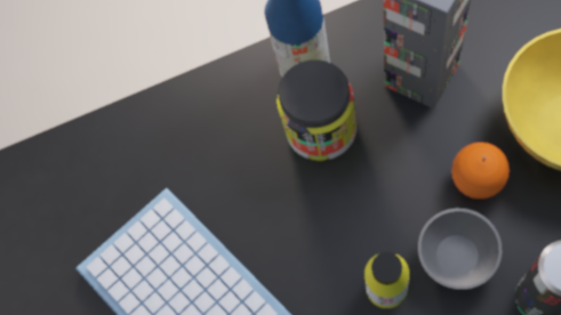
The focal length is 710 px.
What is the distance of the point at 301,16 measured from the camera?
0.729 meters

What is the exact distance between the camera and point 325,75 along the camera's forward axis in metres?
0.756

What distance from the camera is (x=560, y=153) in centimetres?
78.0

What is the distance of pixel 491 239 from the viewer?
0.736 m

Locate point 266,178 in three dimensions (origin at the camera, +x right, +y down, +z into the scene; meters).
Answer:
(-0.015, 0.025, 0.825)

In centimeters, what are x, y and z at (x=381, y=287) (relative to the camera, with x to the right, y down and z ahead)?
(9.8, 12.6, 68.1)

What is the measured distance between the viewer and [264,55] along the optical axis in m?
0.890

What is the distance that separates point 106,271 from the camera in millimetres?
790

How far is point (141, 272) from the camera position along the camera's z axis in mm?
784

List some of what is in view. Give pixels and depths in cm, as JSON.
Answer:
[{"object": "bottle", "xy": [386, 280], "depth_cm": 66.5}]

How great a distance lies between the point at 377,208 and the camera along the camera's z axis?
79.2cm
